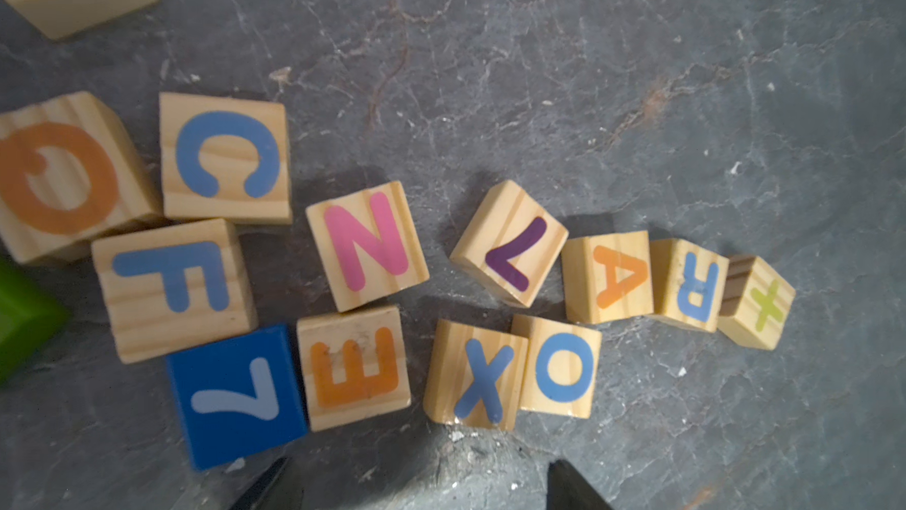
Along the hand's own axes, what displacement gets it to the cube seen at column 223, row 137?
Left: 5.2 cm, then up: 8.0 cm, then forward: 3.5 cm.
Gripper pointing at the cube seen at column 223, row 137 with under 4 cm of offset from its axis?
No.
